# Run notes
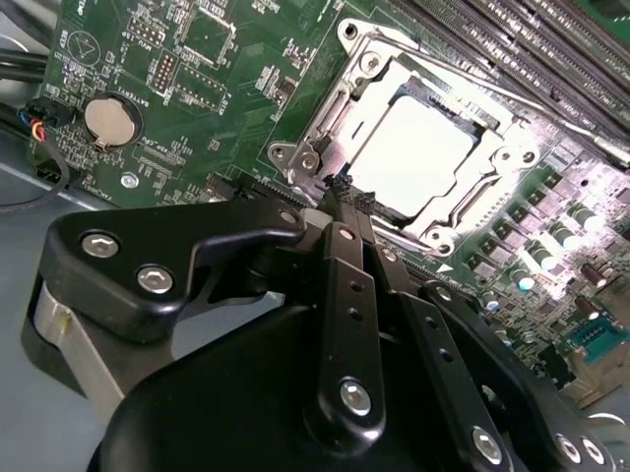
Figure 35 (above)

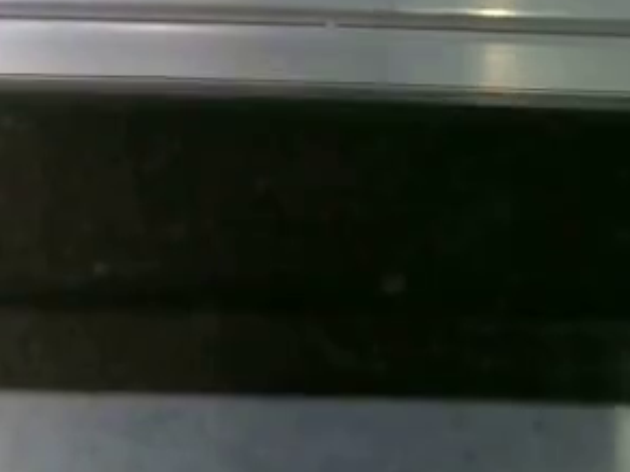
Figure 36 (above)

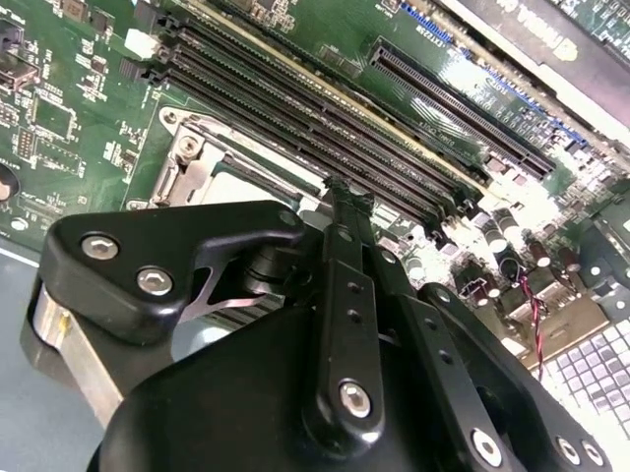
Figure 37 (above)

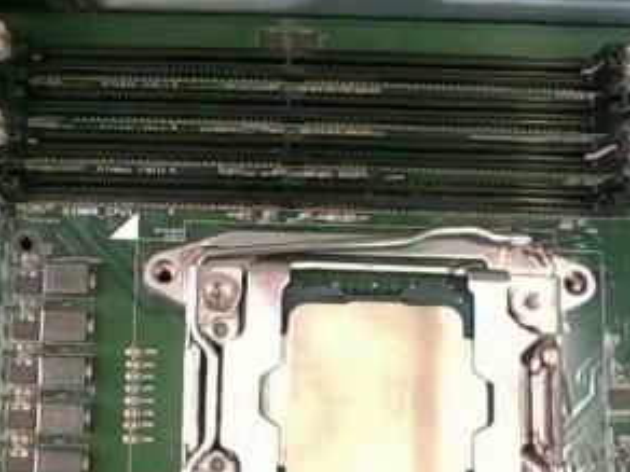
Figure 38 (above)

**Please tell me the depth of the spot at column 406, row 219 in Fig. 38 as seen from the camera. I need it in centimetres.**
20.2 centimeters

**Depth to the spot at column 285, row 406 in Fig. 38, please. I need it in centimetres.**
18.5 centimeters

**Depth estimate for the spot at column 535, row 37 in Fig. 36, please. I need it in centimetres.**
22.6 centimeters

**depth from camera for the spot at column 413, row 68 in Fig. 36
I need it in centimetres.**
22.0 centimeters

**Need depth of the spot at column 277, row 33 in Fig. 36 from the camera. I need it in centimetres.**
21.6 centimeters

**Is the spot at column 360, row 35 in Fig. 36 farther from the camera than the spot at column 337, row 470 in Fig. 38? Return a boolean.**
True

